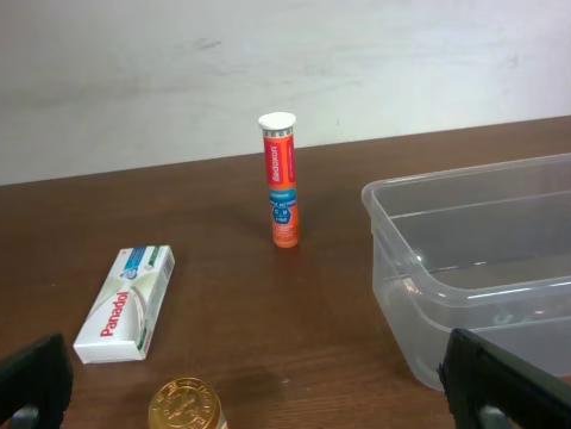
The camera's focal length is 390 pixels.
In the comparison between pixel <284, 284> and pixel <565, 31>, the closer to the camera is pixel <284, 284>.
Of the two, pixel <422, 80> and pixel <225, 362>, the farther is pixel <422, 80>.
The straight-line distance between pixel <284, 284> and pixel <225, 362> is 10 cm.
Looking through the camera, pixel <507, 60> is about 60 cm away.
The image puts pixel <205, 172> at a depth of 58 cm.
